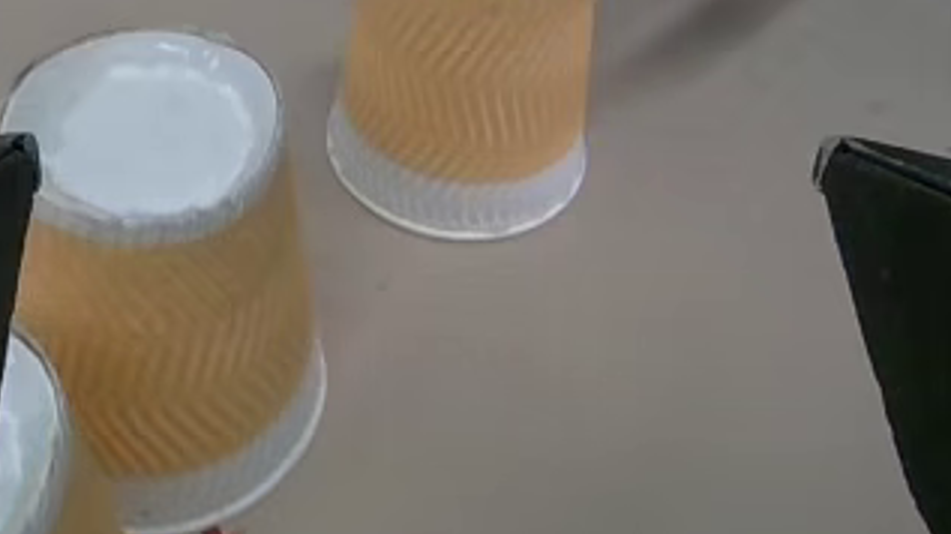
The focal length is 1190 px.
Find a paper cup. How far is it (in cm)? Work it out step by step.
Position in the image: (457, 130)
Opposite edges: (354, 26), (590, 42)
Size in pixels = sqrt((590 - 354)^2 + (42 - 26)^2) = 237 px
Real size: about 5.7 cm
Distance = focal length * real size / size in pixels = 1190 * 5.7 / 237 = 28.6 cm
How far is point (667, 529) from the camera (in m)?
0.244
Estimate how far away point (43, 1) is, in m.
0.372
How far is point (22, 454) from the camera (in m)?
0.164
